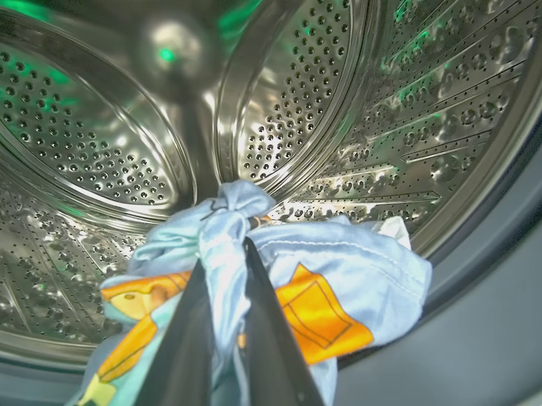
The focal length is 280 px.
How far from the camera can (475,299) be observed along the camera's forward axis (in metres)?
0.154

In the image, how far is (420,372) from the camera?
15.8cm

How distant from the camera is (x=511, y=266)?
14.5cm

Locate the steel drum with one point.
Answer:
(62, 141)

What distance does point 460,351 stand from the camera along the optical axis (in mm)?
150

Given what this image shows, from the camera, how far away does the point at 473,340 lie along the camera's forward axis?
0.148 metres

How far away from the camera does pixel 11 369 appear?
0.129 meters

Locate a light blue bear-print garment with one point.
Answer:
(344, 270)

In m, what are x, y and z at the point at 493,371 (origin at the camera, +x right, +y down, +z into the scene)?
(0.103, 0.079, 0.137)

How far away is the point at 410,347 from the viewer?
0.545ft

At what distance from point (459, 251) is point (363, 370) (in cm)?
8.9

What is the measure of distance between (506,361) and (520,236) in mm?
58

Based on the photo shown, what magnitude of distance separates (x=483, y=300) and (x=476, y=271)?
15 millimetres

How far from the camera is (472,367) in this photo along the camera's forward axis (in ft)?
0.471

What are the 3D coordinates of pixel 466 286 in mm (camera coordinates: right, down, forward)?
(104, 45, 159)
